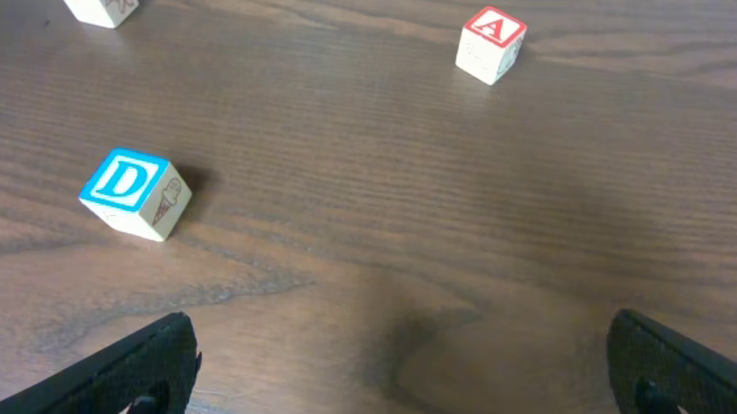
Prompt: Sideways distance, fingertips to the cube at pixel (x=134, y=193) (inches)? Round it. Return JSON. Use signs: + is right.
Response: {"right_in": -5}

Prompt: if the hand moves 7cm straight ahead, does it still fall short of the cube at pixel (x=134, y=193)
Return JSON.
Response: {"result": true}

